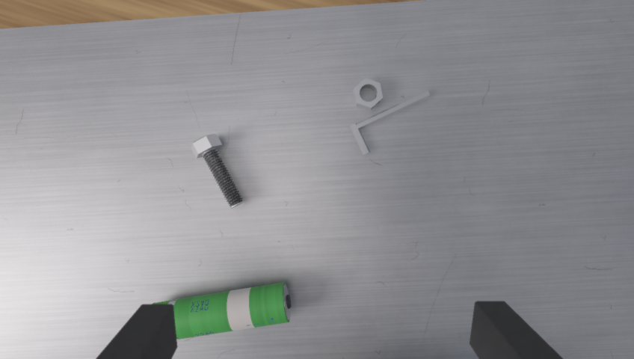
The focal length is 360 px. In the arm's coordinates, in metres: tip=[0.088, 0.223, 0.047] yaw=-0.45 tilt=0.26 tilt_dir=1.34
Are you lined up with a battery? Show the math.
Battery: at (231, 310)
Where the gripper would land: (326, 266)
Error right in the picture: about -0.043 m
Error up in the picture: about -0.016 m
Picture right, in the arm's axes = (cos(yaw), sin(yaw)) = (cos(-0.45), sin(-0.45)) = (0.900, -0.435)
Picture up, in the arm's axes = (-sin(yaw), cos(yaw)) = (0.435, 0.900)
Move = error right * picture right + error up * picture up = -0.043 * (0.900, -0.435) + (-0.016) * (0.435, 0.900) = (-0.046, 0.004) m
Goal = tip + move = (0.088, 0.223) + (-0.046, 0.004) = (0.042, 0.227) m
Distance to move = sqrt((-0.046)^2 + 0.004^2) = 0.046 m
Lined up (within 0.02 m)? 0.046 >= 0.02, so no
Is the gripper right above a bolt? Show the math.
Bolt: at (217, 167)
Where the gripper would land: (326, 266)
Error right in the picture: about -0.053 m
Error up in the picture: about 0.049 m
Picture right, in the arm's axes = (cos(yaw), sin(yaw)) = (cos(-0.45), sin(-0.45)) = (0.900, -0.435)
Picture up, in the arm's axes = (-sin(yaw), cos(yaw)) = (0.435, 0.900)
Move = error right * picture right + error up * picture up = -0.053 * (0.900, -0.435) + 0.049 * (0.435, 0.900) = (-0.026, 0.067) m
Goal = tip + move = (0.088, 0.223) + (-0.026, 0.067) = (0.062, 0.290) m
Distance to move = sqrt((-0.026)^2 + 0.067^2) = 0.072 m
Lined up (within 0.02 m)? 0.072 >= 0.02, so no
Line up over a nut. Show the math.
Nut: at (371, 86)
Where the gripper would land: (326, 266)
Error right in the picture: about 0.021 m
Error up in the picture: about 0.089 m
Picture right, in the arm's axes = (cos(yaw), sin(yaw)) = (cos(-0.45), sin(-0.45)) = (0.900, -0.435)
Picture up, in the arm's axes = (-sin(yaw), cos(yaw)) = (0.435, 0.900)
Move = error right * picture right + error up * picture up = 0.021 * (0.900, -0.435) + 0.089 * (0.435, 0.900) = (0.058, 0.071) m
Goal = tip + move = (0.088, 0.223) + (0.058, 0.071) = (0.146, 0.294) m
Distance to move = sqrt(0.058^2 + 0.071^2) = 0.092 m
Lined up before the move (within 0.02 m)? 0.092 >= 0.02, so no
